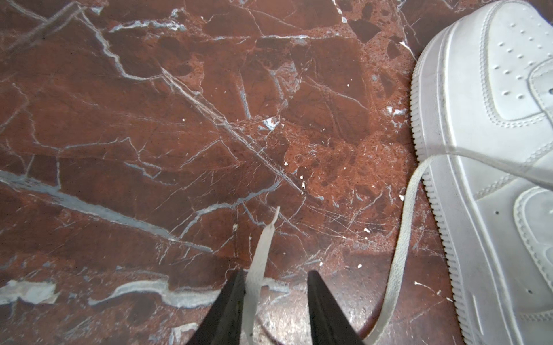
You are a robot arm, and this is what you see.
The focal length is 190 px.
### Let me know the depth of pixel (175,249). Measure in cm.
~13.2 cm.

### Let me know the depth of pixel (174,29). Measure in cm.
~15.6 cm.

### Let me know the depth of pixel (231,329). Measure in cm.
~7.4 cm.

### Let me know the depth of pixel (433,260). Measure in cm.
~15.7 cm.

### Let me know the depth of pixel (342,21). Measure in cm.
~18.0 cm.

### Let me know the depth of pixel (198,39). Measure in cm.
~15.7 cm.

